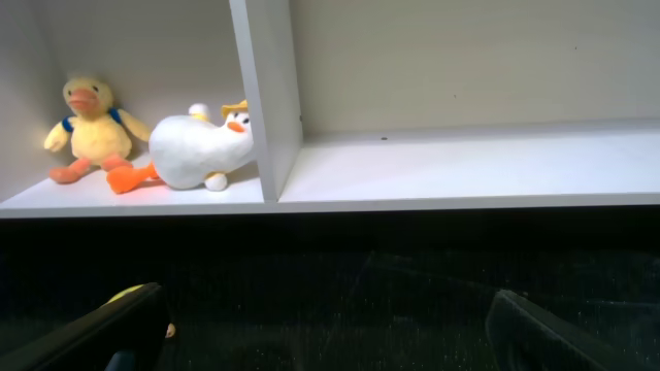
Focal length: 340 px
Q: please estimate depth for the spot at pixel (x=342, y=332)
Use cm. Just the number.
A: 28.9
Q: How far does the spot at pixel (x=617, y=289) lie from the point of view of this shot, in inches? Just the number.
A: 12.0
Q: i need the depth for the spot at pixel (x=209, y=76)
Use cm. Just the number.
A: 42.8
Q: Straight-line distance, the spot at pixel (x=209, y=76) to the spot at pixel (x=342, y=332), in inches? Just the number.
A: 13.4
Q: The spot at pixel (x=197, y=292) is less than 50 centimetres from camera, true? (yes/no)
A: Yes.
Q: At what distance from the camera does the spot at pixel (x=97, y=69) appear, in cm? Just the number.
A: 43.1
